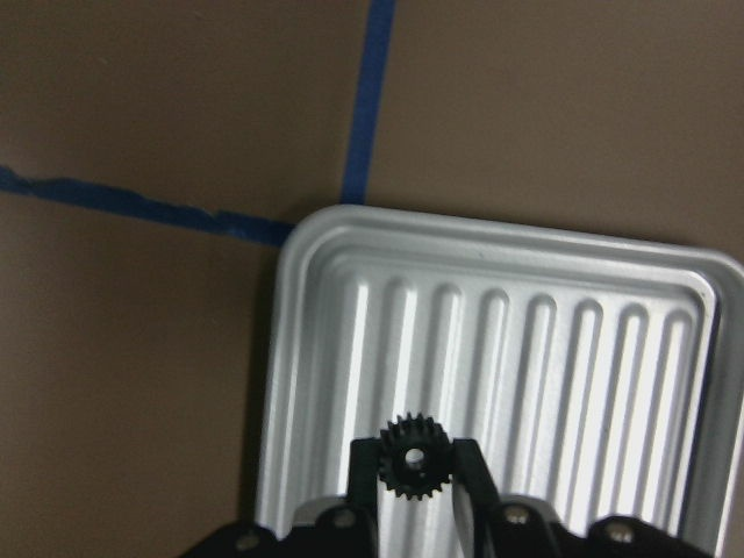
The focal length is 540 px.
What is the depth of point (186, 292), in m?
0.217
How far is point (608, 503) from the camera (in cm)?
23.7
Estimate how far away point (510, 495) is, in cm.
12.4
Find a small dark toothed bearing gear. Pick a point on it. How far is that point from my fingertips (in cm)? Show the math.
Where the fingertips would meet: pixel (415, 477), depth ≈ 16.0 cm
Small dark toothed bearing gear: pixel (416, 448), depth ≈ 14.7 cm
Ahead = object depth - fingertip depth = 14.7 - 16.0 = -1.3 cm
Right of the fingertips ≈ 0.0 cm
Down from the fingertips ≈ -1.3 cm
Straight-line distance = sqrt(ahead^2 + right^2 + down^2) = sqrt((-1.3)^2 + 0.0^2 + (-1.3)^2) = 1.8 cm
